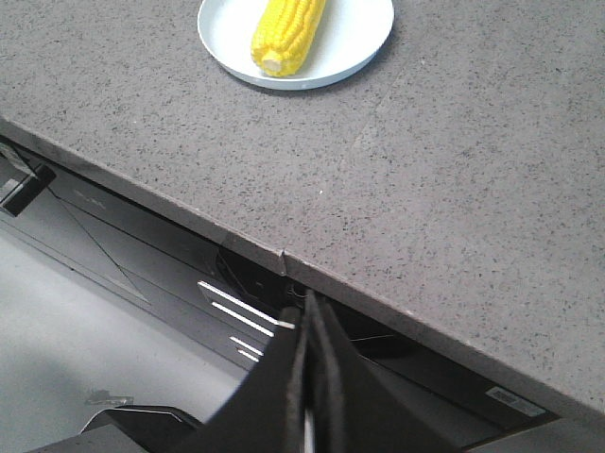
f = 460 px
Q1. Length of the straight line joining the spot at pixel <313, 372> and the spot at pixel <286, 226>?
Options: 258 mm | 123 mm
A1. 258 mm

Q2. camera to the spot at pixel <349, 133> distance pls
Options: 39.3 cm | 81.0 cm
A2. 39.3 cm

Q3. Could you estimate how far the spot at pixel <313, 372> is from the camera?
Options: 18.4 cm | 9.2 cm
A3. 9.2 cm

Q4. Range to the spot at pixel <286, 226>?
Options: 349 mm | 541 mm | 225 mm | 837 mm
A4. 349 mm

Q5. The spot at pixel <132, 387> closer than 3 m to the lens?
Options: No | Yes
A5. Yes

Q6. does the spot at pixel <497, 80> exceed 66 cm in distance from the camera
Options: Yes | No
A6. No

